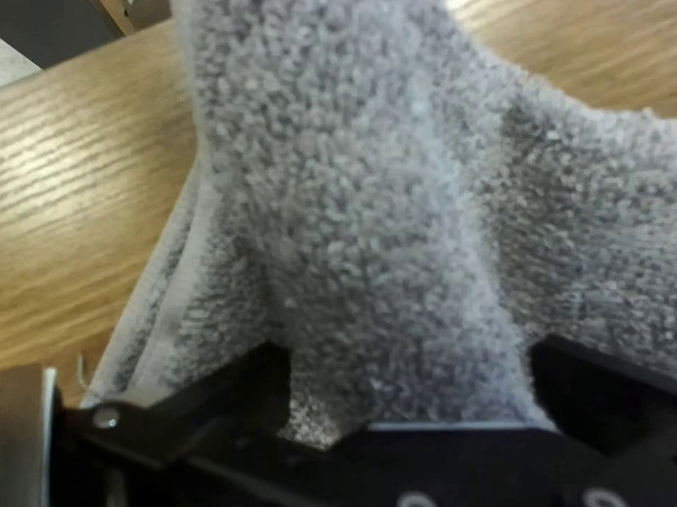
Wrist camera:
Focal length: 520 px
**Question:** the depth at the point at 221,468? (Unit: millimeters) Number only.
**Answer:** 76

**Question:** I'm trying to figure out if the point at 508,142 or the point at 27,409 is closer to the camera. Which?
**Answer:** point at 27,409

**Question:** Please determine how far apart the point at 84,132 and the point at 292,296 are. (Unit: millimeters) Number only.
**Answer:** 77

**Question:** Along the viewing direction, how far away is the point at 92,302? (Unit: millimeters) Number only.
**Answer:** 137

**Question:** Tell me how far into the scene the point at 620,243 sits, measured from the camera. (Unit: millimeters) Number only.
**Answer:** 134

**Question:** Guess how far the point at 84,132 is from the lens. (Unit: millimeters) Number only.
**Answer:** 139

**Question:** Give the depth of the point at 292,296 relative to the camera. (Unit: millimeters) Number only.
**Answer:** 119

